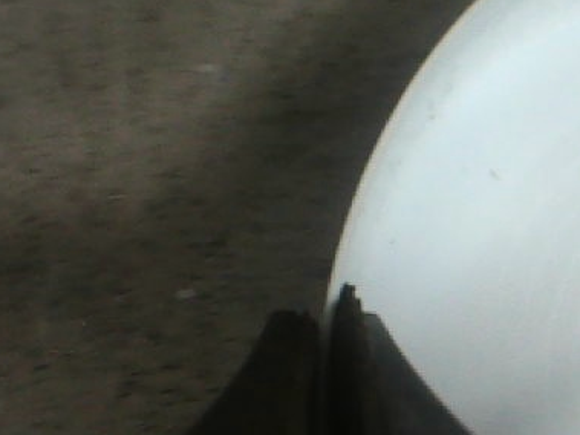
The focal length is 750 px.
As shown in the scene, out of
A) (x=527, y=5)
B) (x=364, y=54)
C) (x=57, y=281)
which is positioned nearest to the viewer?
(x=527, y=5)

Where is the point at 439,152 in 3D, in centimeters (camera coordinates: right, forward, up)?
(3.0, 14.7, 1.3)

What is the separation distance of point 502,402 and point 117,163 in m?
0.11

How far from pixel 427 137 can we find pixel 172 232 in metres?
0.08

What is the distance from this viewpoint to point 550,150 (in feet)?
0.51

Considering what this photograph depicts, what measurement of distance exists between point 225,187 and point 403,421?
0.410 ft

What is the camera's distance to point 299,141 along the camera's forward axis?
0.21 metres

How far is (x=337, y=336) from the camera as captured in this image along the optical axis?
122 mm

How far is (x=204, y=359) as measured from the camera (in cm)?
19.7

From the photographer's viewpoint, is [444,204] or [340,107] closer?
[444,204]

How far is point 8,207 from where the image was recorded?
193mm

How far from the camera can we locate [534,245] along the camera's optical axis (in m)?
0.16

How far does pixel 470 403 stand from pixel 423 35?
11.3 centimetres

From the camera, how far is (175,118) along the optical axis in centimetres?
20.3

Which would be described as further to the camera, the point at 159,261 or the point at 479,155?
the point at 159,261

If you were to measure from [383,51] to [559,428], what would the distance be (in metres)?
0.11

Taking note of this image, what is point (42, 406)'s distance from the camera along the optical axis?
189 millimetres

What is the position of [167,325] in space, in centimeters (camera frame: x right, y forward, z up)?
(-3.1, 19.6, -2.8)

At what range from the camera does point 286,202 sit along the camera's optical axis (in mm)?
206

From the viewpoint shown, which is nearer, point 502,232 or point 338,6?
point 502,232

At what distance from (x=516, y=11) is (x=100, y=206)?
11.3 cm

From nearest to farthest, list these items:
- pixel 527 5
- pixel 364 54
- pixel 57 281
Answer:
pixel 527 5
pixel 57 281
pixel 364 54

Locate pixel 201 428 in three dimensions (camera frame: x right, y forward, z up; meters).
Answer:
(-0.010, 0.085, -0.023)
